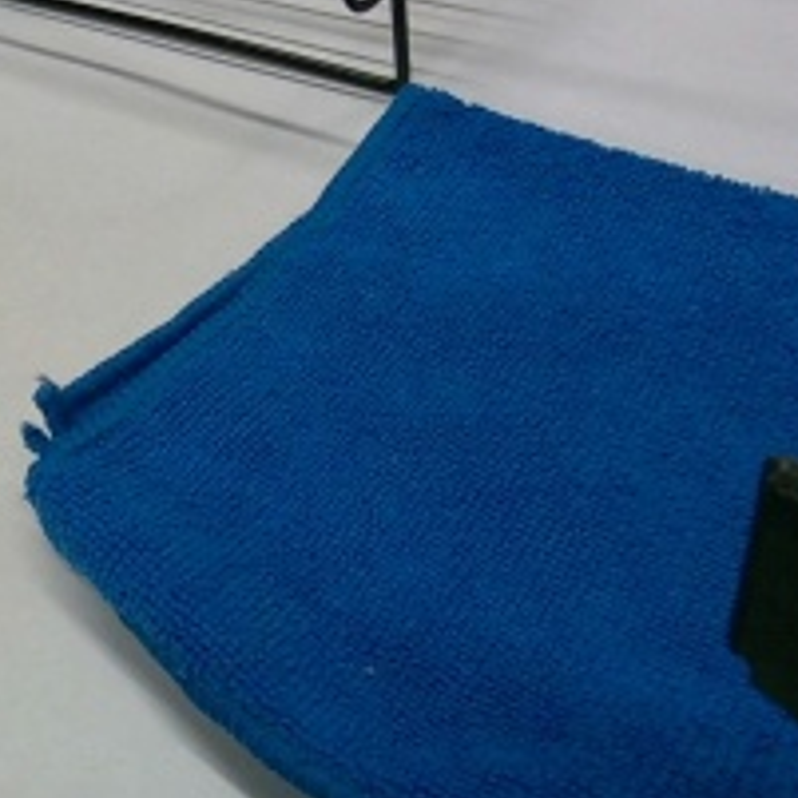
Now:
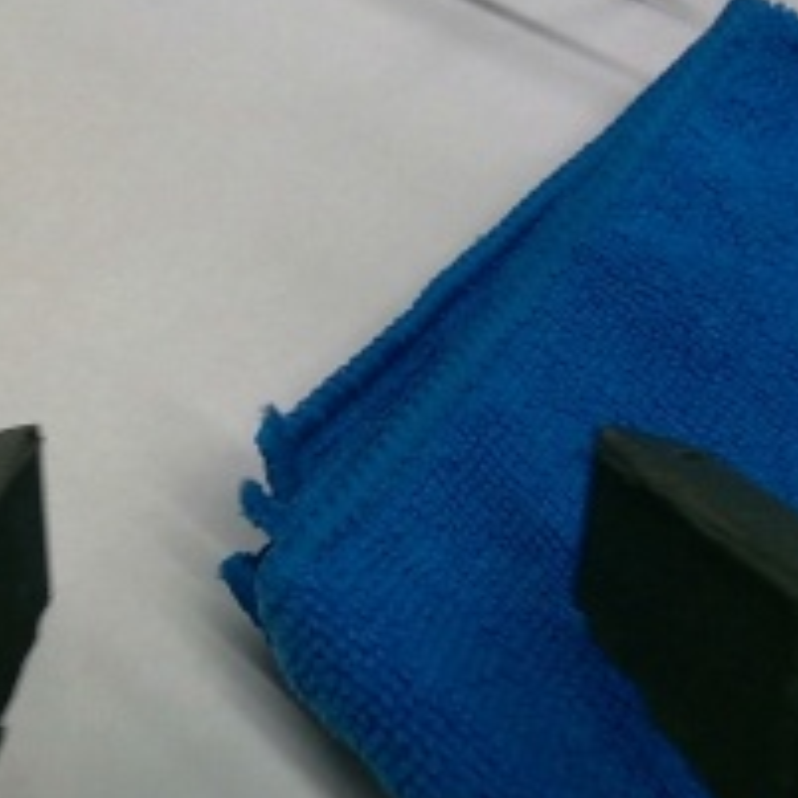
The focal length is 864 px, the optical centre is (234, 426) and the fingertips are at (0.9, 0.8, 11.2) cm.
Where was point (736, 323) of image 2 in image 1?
[389, 295]
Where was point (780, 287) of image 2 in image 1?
[429, 269]
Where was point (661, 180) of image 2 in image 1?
[346, 213]
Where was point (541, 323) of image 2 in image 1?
[256, 314]
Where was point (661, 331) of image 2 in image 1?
[337, 307]
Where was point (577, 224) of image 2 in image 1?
[285, 248]
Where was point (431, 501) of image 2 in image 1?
[155, 427]
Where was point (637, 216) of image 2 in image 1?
[327, 237]
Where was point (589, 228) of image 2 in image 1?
[292, 249]
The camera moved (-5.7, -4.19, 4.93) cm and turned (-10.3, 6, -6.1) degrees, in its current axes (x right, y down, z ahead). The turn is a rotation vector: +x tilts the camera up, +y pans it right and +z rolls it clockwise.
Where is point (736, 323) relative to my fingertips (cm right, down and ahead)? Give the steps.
Match in image 1: (389, 295)
Lens distortion: small
Without the rotation = (389, 295) rotated by (10.3, -6, 6.1) degrees = (323, 146)
Shift in x = 323 - 736 = -413 px
Pixels from centre = 323 - 234 = 89 px
Depth = (focal length * move right - pixels from centre * move ahead) / shift = (864 * (-5.7) - 89 * 4.93) / (-413) = (-4924.8 - 438.77) / (-413) = -5363.57 / (-413) = 13.0 cm
Right of the camera = (x - centre x) * depth / focal length = (736 - 234) * 13.0 / 864 = 7.6 cm
Down from the camera = (y - centre y) * depth / focal length = (323 - 426) * 13.0 / 864 = -1.5 cm
From the fingertips = (right, down, depth) - fingertips = (7.6, -1.5, 13.0) - (0.9, 0.8, 11.2) = (6.7, -2.3, 1.8) cm
Would closing now pinch that exact spot? no
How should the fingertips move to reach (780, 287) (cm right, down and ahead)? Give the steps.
Match in image 1: (429, 269)
Lens distortion: small
Without the rotation = (429, 269) rotated by (10.3, -6, 6.1) degrees = (367, 124)
Shift in x = 367 - 780 = -413 px
Pixels from centre = 367 - 234 = 133 px
Depth = (focal length * move right - pixels from centre * move ahead) / shift = (864 * (-5.7) - 133 * 4.93) / (-413) = (-4924.8 - 655.69) / (-413) = -5580.49 / (-413) = 13.5 cm
Right of the camera = (x - centre x) * depth / focal length = (780 - 234) * 13.5 / 864 = 8.5 cm
Down from the camera = (y - centre y) * depth / focal length = (287 - 426) * 13.5 / 864 = -2.2 cm
From the fingertips = (right, down, depth) - fingertips = (8.5, -2.2, 13.5) - (0.9, 0.8, 11.2) = (7.6, -3.0, 2.3) cm
Would closing now pinch that exact spot? no
